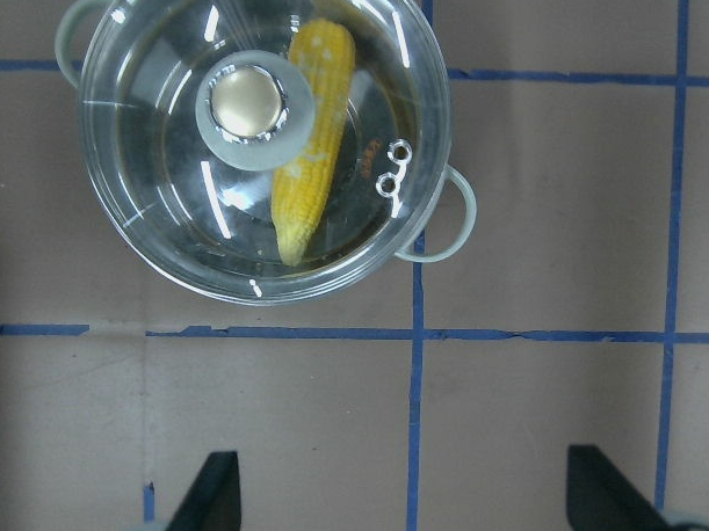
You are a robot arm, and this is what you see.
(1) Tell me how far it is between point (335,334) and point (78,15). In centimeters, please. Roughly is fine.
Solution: 32cm
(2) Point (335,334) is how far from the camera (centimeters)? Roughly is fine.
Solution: 49cm
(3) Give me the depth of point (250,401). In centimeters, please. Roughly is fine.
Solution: 50cm
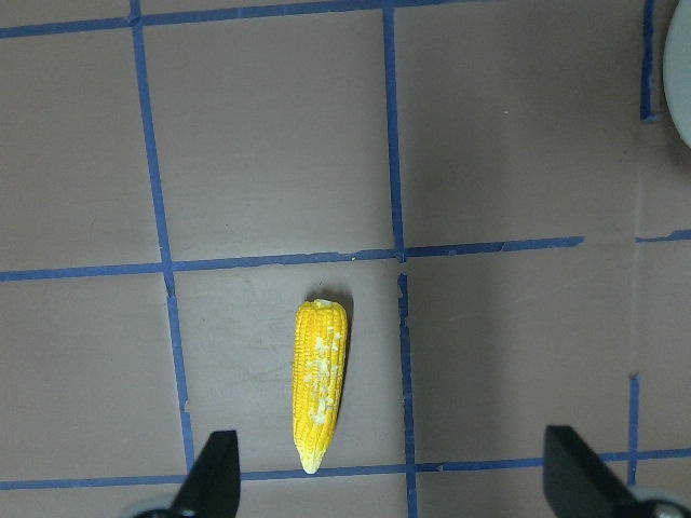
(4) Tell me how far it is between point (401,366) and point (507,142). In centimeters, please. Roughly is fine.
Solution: 25cm
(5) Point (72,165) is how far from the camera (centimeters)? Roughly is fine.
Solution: 49cm
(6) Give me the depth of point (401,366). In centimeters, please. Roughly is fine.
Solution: 52cm
